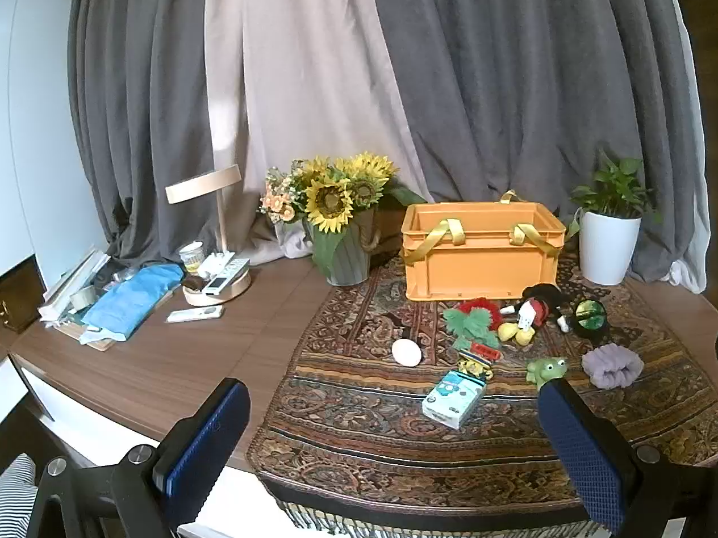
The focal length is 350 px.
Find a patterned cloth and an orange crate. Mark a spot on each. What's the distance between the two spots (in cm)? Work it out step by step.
Patterned cloth: at (345, 450), depth ≈ 37.8 cm
Orange crate: at (497, 260), depth ≈ 61.1 cm
Gap in the image plane ≈ 34.0 cm
Depth gap = 61.1 - 37.8 = 23.3 cm
Total distance = sqrt(gap in the image plane^2 + depth gap^2) = sqrt(34.0^2 + 23.3^2) = 41.2 cm
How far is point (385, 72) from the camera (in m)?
0.725
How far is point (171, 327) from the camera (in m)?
0.655
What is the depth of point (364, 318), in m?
0.637
